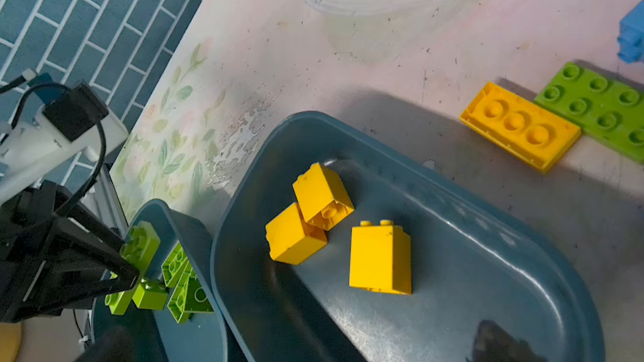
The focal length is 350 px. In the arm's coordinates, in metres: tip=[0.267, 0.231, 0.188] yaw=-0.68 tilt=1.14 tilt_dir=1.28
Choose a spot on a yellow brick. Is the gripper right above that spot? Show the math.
Yellow brick: at (530, 131)
Going straight down, the gripper lands at: (475, 351)
Gap right in the picture ~ 0.066 m
Gap up in the picture ~ 0.114 m
Picture right, in the arm's axes = (cos(yaw), sin(yaw)) = (cos(-0.68), sin(-0.68)) = (0.778, -0.629)
Picture up, in the arm's axes = (-sin(yaw), cos(yaw)) = (0.629, 0.778)
Move = gap right * picture right + gap up * picture up = 0.066 * (0.778, -0.629) + 0.114 * (0.629, 0.778) = (0.123, 0.047) m
Goal = tip + move = (0.267, 0.231) + (0.123, 0.047) = (0.390, 0.278) m
Distance to move = sqrt(0.123**2 + 0.047**2) = 0.132 m
Lined up (within 0.02 m)? 0.132 >= 0.02, so no
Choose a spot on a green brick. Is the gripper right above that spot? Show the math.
Green brick: at (623, 116)
Going straight down, the gripper lands at: (475, 351)
Gap right in the picture ~ 0.110 m
Gap up in the picture ~ 0.106 m
Picture right, in the arm's axes = (cos(yaw), sin(yaw)) = (cos(-0.68), sin(-0.68)) = (0.778, -0.629)
Picture up, in the arm's axes = (-sin(yaw), cos(yaw)) = (0.629, 0.778)
Move = gap right * picture right + gap up * picture up = 0.110 * (0.778, -0.629) + 0.106 * (0.629, 0.778) = (0.152, 0.013) m
Goal = tip + move = (0.267, 0.231) + (0.152, 0.013) = (0.419, 0.244) m
Distance to move = sqrt(0.152**2 + 0.013**2) = 0.153 m
Lined up (within 0.02 m)? 0.153 >= 0.02, so no
